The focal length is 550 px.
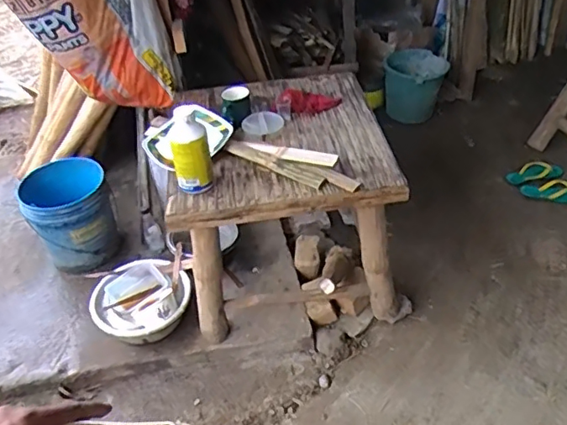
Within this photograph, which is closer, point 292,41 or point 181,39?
point 181,39

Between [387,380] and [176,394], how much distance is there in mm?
671

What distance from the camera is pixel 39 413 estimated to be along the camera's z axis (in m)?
0.474

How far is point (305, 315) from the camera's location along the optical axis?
6.132 ft

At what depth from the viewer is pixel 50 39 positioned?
1.751 meters

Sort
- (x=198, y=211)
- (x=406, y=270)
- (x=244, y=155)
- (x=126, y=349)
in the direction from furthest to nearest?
(x=406, y=270) → (x=126, y=349) → (x=244, y=155) → (x=198, y=211)

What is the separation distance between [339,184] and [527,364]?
2.674 feet

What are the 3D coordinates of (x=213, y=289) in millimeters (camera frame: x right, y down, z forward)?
(-210, 232, 1663)

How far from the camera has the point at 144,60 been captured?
189.5cm

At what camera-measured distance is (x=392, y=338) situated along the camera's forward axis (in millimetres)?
1824

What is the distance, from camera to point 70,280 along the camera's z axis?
1.996 m

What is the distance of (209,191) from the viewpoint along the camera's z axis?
1443 millimetres

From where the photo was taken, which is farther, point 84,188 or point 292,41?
point 292,41

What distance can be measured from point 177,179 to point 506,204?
1490 mm

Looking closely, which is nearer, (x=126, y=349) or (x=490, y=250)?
(x=126, y=349)

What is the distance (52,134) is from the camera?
8.250 ft

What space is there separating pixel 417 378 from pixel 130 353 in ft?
3.014

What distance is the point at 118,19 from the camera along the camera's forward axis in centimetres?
181.8

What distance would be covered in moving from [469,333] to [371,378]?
36.6cm

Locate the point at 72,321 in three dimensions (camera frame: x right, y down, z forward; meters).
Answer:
(-0.715, 0.369, 1.878)

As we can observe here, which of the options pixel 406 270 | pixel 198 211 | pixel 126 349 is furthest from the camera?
pixel 406 270

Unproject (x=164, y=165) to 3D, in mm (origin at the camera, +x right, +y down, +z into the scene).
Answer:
(-355, -141, 1646)

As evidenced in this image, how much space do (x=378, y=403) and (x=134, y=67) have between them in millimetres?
1356
